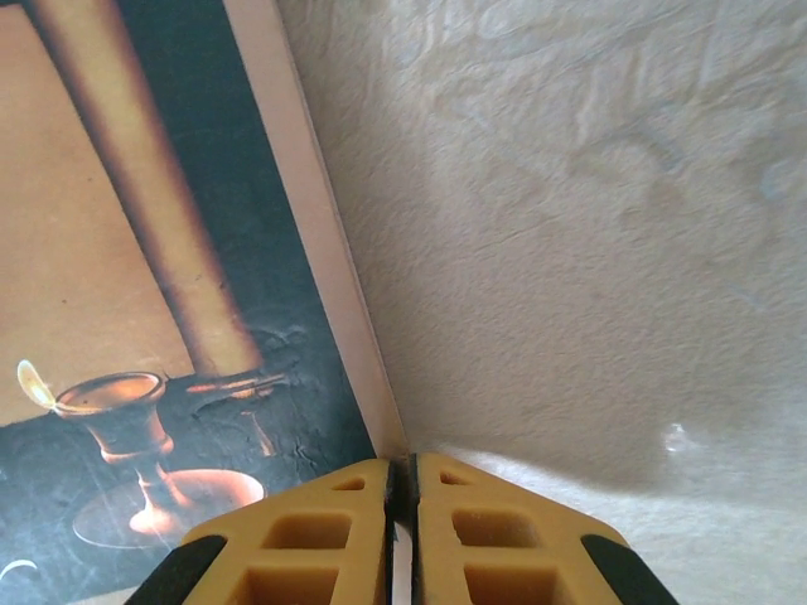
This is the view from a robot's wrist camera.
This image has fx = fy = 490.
Move the end effector until it points at the book — how far in each direction, sideways and vertical (m)? Use signs: + is right and up.

-0.045, 0.017

how far ahead of the gripper tips is the book along its axis
Use m.

0.016

